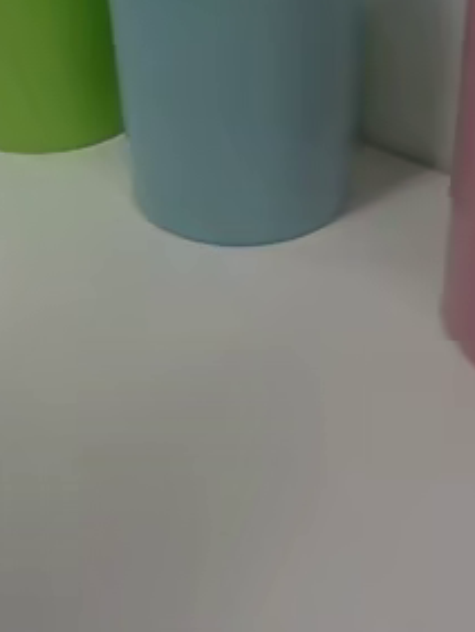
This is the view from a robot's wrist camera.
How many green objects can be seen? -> There is one green object.
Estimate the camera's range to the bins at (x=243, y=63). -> I'd estimate 0.473m.
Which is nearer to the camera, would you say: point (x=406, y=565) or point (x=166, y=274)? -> Looks like point (x=406, y=565).
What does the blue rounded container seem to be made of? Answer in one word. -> Plastic
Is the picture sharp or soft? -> Soft and slightly blurry
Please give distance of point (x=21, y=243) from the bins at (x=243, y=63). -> That's roughly 0.189m.
